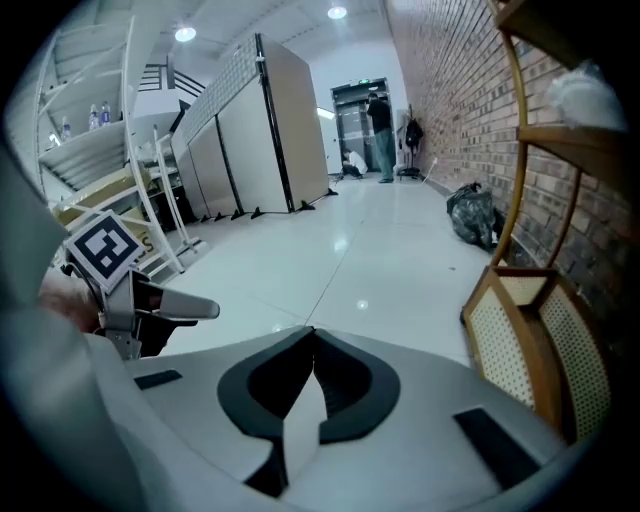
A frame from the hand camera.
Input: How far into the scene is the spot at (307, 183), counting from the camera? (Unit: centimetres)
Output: 149.3 centimetres
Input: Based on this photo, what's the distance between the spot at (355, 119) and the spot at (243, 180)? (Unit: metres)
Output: 4.851 metres
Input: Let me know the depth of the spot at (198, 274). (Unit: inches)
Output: 28.8 inches
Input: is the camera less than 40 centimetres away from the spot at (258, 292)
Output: no
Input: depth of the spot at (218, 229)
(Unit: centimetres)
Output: 146.9 centimetres
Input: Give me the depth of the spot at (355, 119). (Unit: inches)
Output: 154.9 inches
